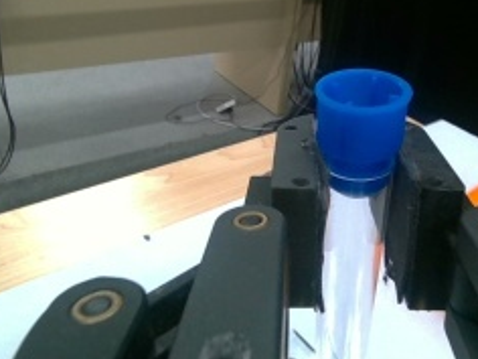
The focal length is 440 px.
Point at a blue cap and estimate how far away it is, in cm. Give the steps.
Position in the image: (363, 94)
Opposite edges: (363, 69), (363, 193)
Span in the image = 193 - 69 = 124 px
Actual span ≈ 2.7 cm
Depth = focal length * actual span / span in the image = 440 * 2.7 / 124 = 9.6 cm
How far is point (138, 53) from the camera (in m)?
1.467
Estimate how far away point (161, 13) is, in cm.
144.1
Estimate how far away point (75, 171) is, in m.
1.454
